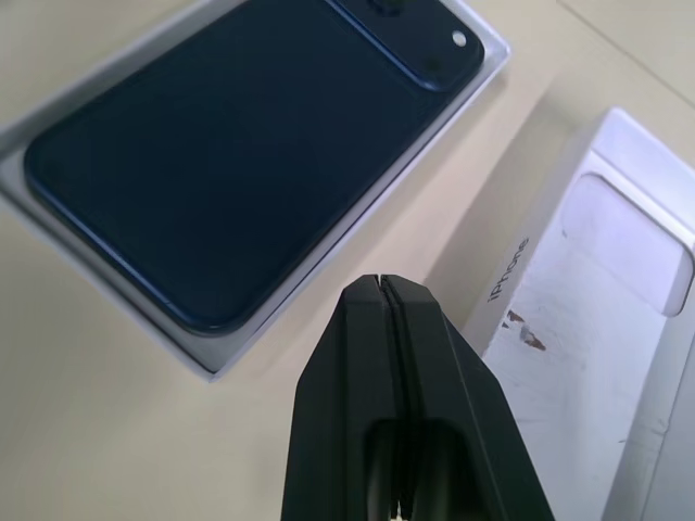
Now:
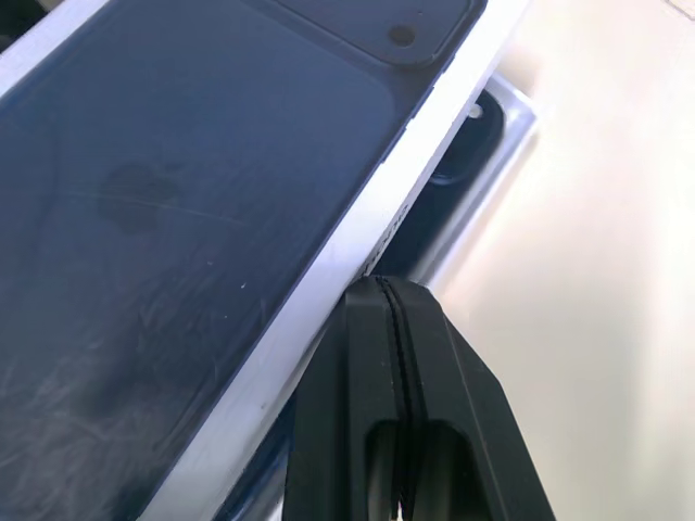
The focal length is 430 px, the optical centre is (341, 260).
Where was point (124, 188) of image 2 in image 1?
out of view
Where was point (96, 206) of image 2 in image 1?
out of view
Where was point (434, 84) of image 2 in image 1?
moved
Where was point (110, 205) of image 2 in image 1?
out of view
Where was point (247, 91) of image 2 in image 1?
out of view
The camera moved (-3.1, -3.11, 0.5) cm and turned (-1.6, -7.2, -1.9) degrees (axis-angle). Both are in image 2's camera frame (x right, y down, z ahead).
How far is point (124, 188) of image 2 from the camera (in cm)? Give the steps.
Same point in image 1: out of view, so can't triangulate
Estimated depth ≈ 8.8 cm
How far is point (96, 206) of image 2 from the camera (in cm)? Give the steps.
Same point in image 1: out of view, so can't triangulate
Estimated depth ≈ 8.6 cm
